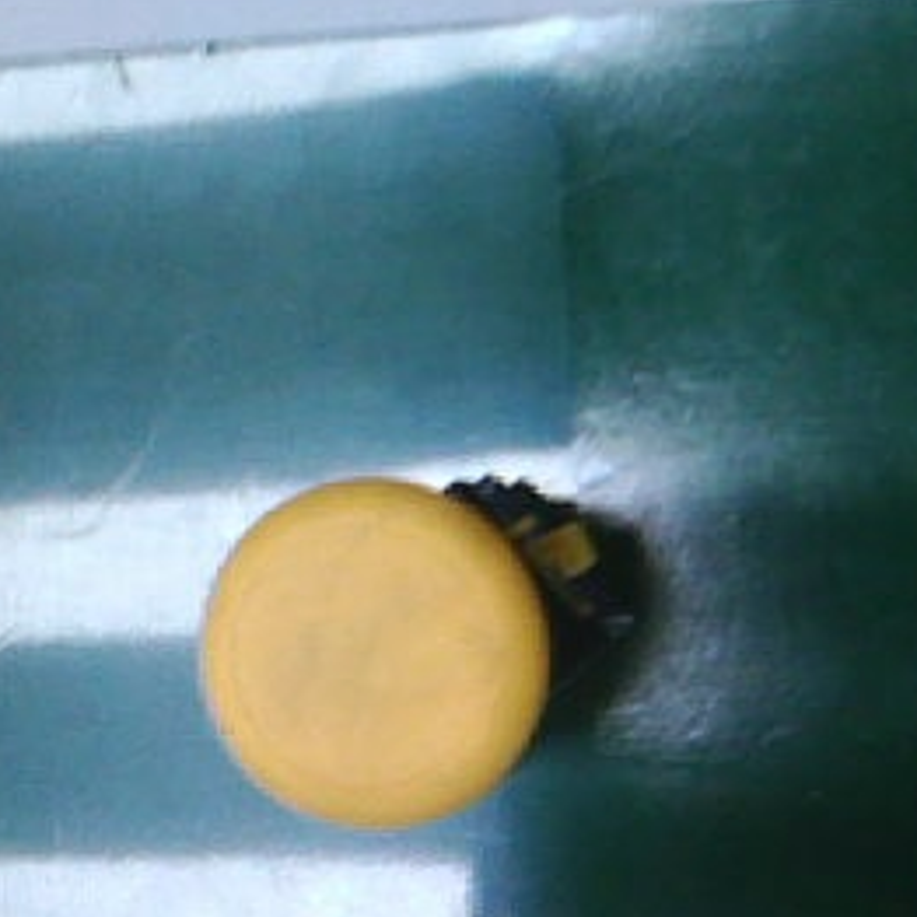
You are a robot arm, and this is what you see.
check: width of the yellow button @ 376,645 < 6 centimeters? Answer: Yep.
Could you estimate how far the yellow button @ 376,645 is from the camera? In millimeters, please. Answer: 181
